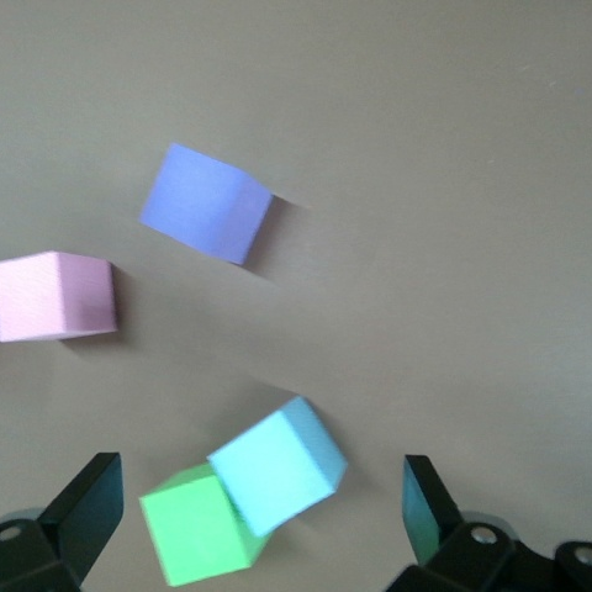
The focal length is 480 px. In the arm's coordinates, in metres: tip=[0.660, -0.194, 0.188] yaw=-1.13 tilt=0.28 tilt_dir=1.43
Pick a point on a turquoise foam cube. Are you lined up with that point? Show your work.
Turquoise foam cube: pixel (278, 464)
Going straight down, the gripper lands at: (339, 400)
Error right in the image ≈ -0.032 m
Error up in the image ≈ -0.032 m
Image right, in the arm's axes = (cos(yaw), sin(yaw)) = (cos(-1.13), sin(-1.13)) = (0.427, -0.904)
Image up, in the arm's axes = (-sin(yaw), cos(yaw)) = (0.904, 0.427)
Move = error right × image right + error up × image up = -0.032 × (0.427, -0.904) + (-0.032) × (0.904, 0.427) = (-0.043, 0.015) m
Target = tip + move = (0.660, -0.194) + (-0.043, 0.015) = (0.617, -0.179) m
Length of the move = √((-0.043)² + 0.015²) = 0.046 m
Lined up (within 0.02 m)? 0.046 ≥ 0.02, so no
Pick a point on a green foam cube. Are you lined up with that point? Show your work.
Green foam cube: pixel (196, 532)
Going straight down, the gripper lands at: (339, 400)
Error right in the image ≈ -0.089 m
Error up in the image ≈ -0.080 m
Image right, in the arm's axes = (cos(yaw), sin(yaw)) = (cos(-1.13), sin(-1.13)) = (0.427, -0.904)
Image up, in the arm's axes = (-sin(yaw), cos(yaw)) = (0.904, 0.427)
Move = error right × image right + error up × image up = -0.089 × (0.427, -0.904) + (-0.080) × (0.904, 0.427) = (-0.110, 0.046) m
Target = tip + move = (0.660, -0.194) + (-0.110, 0.046) = (0.550, -0.148) m
Length of the move = √((-0.110)² + 0.046²) = 0.119 m
Lined up (within 0.02 m)? 0.119 ≥ 0.02, so no
